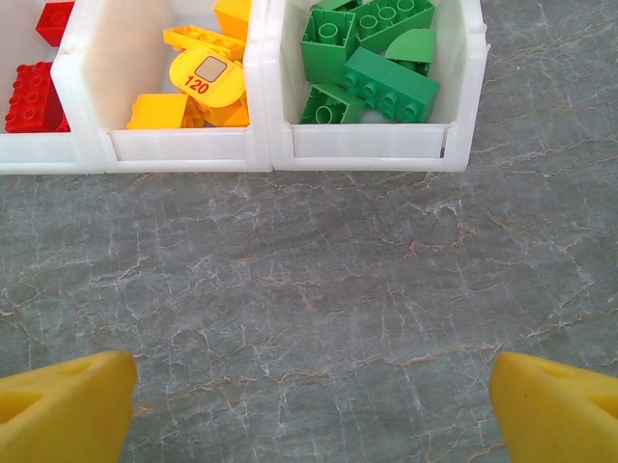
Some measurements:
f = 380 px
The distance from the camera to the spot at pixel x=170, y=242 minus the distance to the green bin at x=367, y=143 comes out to 39mm.
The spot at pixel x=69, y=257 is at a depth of 272mm.
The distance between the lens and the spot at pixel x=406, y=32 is 261mm.
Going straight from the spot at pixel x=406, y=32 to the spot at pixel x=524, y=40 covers 103mm.
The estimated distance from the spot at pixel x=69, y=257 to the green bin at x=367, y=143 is 226mm.
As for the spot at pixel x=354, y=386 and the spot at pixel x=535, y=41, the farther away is the spot at pixel x=535, y=41.
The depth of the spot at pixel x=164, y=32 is 298mm.
